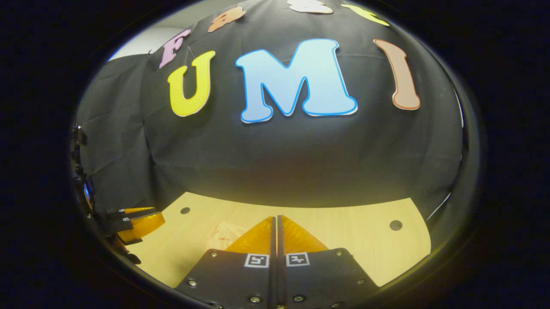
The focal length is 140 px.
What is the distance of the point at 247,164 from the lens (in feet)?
1.56

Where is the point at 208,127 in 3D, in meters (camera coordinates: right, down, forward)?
(-0.260, -0.135, 0.476)

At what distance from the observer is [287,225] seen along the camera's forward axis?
118mm

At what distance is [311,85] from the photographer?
0.33 m

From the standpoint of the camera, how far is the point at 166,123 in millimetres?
531

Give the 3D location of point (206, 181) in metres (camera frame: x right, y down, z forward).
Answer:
(-0.318, 0.124, 0.574)

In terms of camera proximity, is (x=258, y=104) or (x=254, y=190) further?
(x=254, y=190)

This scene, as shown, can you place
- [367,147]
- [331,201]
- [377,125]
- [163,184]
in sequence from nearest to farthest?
[377,125] < [367,147] < [331,201] < [163,184]

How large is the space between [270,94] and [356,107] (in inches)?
9.95

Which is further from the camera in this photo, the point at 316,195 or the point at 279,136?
the point at 316,195

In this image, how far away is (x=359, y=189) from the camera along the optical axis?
0.40 m

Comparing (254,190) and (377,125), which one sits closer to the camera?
(377,125)

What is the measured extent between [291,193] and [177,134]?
59.3 centimetres

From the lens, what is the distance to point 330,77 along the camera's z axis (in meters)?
0.30

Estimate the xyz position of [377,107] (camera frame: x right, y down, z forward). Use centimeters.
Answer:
(28.7, -16.1, 28.8)

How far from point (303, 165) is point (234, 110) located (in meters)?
0.30

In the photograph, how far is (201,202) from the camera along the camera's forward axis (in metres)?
0.57

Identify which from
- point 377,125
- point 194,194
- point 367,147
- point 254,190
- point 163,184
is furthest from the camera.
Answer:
point 163,184

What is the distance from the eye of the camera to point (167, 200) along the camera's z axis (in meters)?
0.83

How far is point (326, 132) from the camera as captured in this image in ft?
1.19

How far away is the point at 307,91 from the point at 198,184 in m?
0.65

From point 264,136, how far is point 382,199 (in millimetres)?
517

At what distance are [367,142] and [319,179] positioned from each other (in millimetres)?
202
